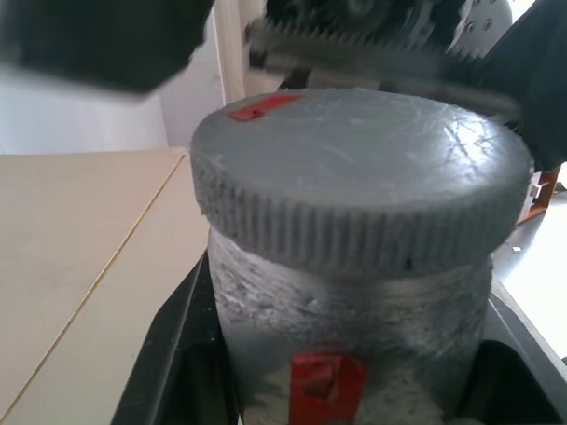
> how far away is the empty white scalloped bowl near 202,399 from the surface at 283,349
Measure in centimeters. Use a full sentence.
I'd need a view that shows the empty white scalloped bowl, and this one doesn't.
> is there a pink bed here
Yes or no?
No.
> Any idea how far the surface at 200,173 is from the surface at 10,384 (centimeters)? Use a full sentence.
distance from the surface at 200,173 to the surface at 10,384 is roughly 31.7 centimetres
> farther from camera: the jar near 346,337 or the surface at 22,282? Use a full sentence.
Given the jar near 346,337 and the surface at 22,282, the farther one from the lens is the surface at 22,282.
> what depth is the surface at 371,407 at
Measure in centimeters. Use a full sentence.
The depth of the surface at 371,407 is 5.9 centimetres.
